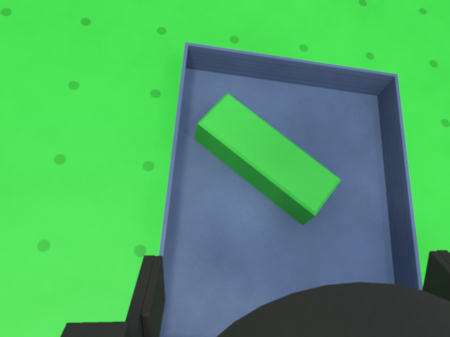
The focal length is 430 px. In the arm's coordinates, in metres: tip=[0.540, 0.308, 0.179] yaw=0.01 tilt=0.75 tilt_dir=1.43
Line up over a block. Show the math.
Block: pixel (265, 158)
Where the gripper would land if it went straight down: (233, 305)
Gap right in the picture ≈ 0.016 m
Gap up in the picture ≈ 0.077 m
Picture right, in the arm's axes = (cos(yaw), sin(yaw)) = (cos(0.01), sin(0.01)) = (1.000, 0.010)
Picture up, in the arm's axes = (-sin(yaw), cos(yaw)) = (-0.010, 1.000)
Move = gap right × picture right + gap up × picture up = 0.016 × (1.000, 0.010) + 0.077 × (-0.010, 1.000) = (0.015, 0.077) m
New position = tip + move = (0.540, 0.308) + (0.015, 0.077) = (0.555, 0.385) m
Distance to move = √(0.015² + 0.077²) = 0.078 m
Already lined up (within 0.02 m)? 0.078 ≥ 0.02, so no
